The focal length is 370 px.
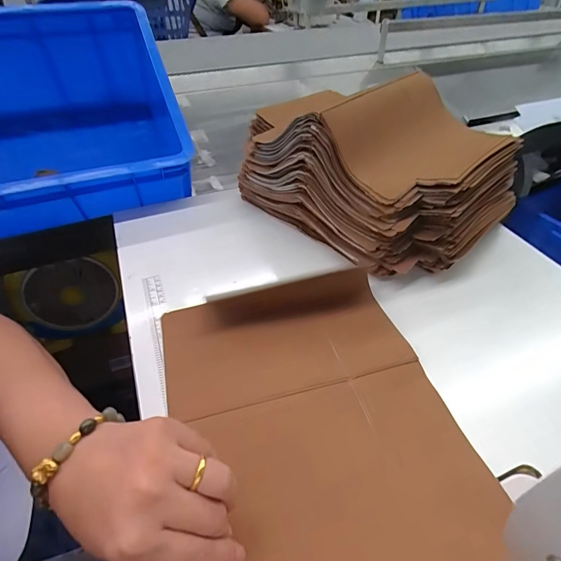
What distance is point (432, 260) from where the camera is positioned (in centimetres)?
44.8

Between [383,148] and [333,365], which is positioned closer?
[333,365]

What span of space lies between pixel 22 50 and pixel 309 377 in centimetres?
70.7

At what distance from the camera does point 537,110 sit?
3.240 ft

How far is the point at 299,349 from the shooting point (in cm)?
38.3

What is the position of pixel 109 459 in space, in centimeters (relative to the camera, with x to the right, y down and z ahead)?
(-10.3, 10.8, 22.5)

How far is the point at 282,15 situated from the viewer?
1.806 meters

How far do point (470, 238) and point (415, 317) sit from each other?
0.419ft

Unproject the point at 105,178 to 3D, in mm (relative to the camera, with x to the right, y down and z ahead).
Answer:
(-240, -140, 513)

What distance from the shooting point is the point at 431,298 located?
17.38 inches

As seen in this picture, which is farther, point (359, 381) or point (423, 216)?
point (423, 216)

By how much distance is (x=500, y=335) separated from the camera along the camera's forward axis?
399 millimetres

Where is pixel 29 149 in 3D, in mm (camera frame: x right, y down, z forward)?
(-487, -254, 725)

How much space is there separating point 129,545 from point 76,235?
0.494 metres

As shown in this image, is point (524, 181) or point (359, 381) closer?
point (359, 381)

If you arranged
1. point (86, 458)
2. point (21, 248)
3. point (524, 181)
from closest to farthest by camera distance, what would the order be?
point (86, 458) < point (21, 248) < point (524, 181)

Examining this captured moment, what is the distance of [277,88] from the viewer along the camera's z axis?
860mm

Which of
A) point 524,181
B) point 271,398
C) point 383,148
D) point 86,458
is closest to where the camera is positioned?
point 86,458

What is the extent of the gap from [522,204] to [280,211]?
0.889 meters

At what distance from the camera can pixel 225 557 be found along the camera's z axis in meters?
0.226

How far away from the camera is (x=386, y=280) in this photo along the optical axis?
45.7 cm

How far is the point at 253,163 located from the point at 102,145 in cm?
42.4

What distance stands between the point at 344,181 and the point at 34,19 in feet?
1.952
